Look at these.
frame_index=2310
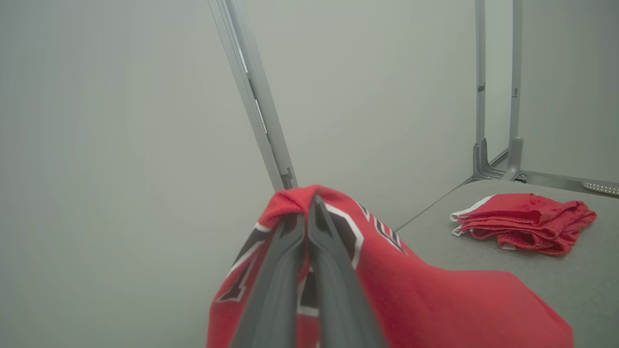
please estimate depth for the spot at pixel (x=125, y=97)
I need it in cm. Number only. 41.5
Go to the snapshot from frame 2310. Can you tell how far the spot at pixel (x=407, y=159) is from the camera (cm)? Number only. 88.6
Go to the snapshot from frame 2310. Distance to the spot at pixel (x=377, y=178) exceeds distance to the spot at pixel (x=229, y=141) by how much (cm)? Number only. 29.0
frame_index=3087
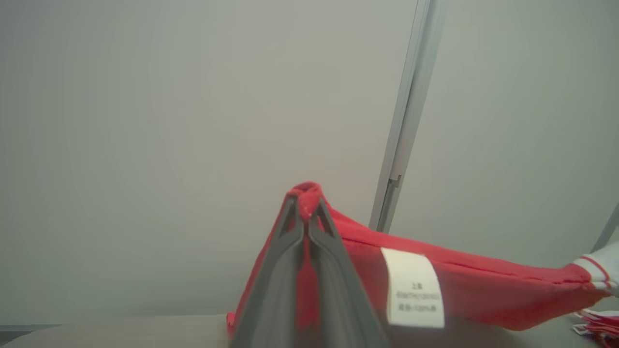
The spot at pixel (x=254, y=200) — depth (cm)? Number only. 51.5
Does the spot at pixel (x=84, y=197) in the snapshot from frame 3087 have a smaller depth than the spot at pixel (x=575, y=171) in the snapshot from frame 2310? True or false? true
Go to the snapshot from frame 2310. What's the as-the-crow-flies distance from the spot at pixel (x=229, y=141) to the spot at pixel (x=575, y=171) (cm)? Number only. 123.0
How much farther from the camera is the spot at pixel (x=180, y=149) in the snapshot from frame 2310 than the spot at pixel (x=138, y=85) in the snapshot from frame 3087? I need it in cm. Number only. 9.0
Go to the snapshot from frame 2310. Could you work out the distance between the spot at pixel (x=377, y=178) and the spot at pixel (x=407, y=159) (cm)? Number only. 15.7
